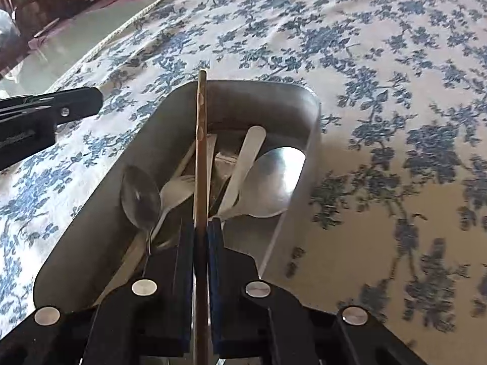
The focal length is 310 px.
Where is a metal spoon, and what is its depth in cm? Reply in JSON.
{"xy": [140, 196], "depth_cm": 21.3}
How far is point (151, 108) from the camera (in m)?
0.348
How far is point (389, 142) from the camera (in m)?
0.214
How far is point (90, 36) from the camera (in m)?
0.664
